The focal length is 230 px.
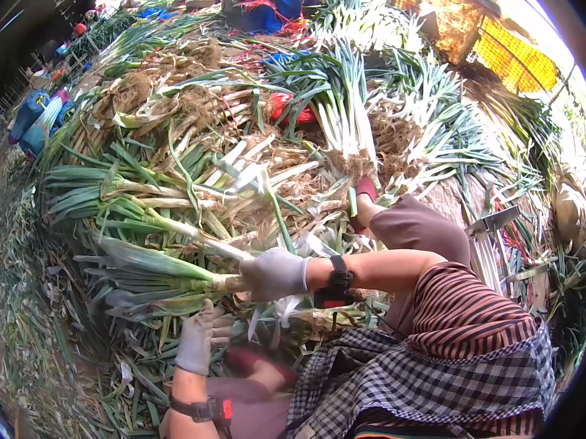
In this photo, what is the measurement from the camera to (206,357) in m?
0.292

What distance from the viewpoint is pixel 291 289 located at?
36.0 cm

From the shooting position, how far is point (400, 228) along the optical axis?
0.527 meters

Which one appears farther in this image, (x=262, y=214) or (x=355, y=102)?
(x=355, y=102)

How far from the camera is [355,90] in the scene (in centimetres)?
91.8

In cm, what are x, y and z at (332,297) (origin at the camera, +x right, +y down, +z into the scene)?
(7.1, 13.5, 37.1)

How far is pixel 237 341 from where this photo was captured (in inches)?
27.09

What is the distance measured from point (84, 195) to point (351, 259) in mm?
832

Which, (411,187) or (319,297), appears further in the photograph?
(411,187)

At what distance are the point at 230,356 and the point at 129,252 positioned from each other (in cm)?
52.8

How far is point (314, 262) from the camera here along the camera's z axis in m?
0.378

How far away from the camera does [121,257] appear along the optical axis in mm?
394

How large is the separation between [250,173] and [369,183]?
1.575 feet

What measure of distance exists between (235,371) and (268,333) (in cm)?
22.3

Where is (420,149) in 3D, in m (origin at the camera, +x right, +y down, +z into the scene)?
(0.612, -0.325, 0.901)

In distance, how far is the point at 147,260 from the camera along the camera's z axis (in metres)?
0.381

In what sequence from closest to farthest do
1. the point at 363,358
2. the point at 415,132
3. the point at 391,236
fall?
the point at 363,358 < the point at 391,236 < the point at 415,132

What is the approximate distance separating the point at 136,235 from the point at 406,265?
71.8cm

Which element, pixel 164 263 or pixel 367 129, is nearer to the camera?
pixel 164 263

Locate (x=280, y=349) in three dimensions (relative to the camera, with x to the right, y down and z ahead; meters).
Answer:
(-0.032, 0.453, 0.690)

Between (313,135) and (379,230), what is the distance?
56.8 cm

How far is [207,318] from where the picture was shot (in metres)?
0.319

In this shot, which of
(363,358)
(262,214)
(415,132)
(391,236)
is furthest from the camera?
(415,132)
